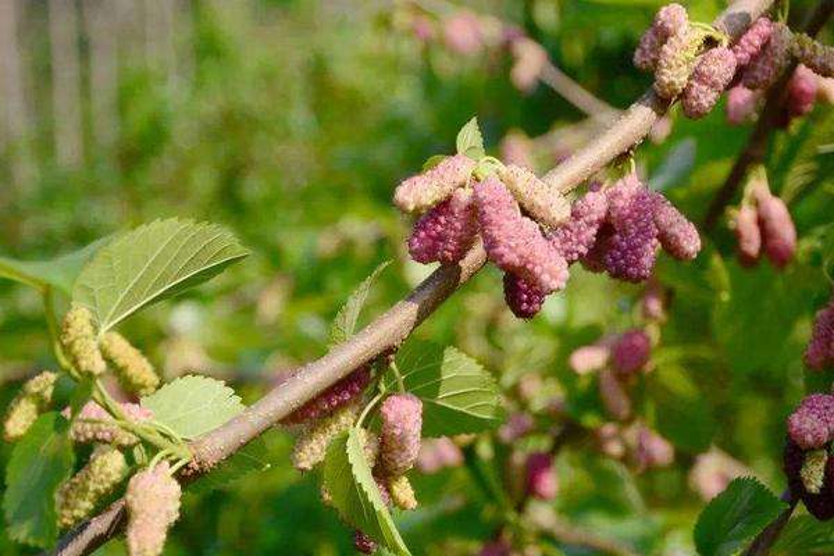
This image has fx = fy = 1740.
how wide the ripening mulberry near x=516, y=239 is in inches? Reply in plain English.
The ripening mulberry near x=516, y=239 has a width of 0.5 inches.
How broad is the cluster of mulberries near x=765, y=227 in inches? Reply in plain English.
A grasp on the cluster of mulberries near x=765, y=227 requires a jaw opening of about 0.6 inches.
Which is the more faraway one, the green leaf near x=153, y=267 or the cluster of mulberries near x=765, y=227? Reply in plain English.
In terms of distance to the camera, between the green leaf near x=153, y=267 and the cluster of mulberries near x=765, y=227 the larger belongs to the cluster of mulberries.
So how long's the cluster of mulberries near x=765, y=227 in inches? Reply in plain English.
Judging from the image, the cluster of mulberries near x=765, y=227 is about 1.0 inches long.
In three-dimensional space, how far apart are the green leaf near x=153, y=267 and the ripening mulberry near x=516, y=239 in inches? Reply in plain English.
The estimated distance from the ripening mulberry near x=516, y=239 to the green leaf near x=153, y=267 is 3.0 inches.
How long is the ripening mulberry near x=516, y=239, as best you can tell in inches? Reply in plain English.
At full length, the ripening mulberry near x=516, y=239 measures close to 1.1 inches.
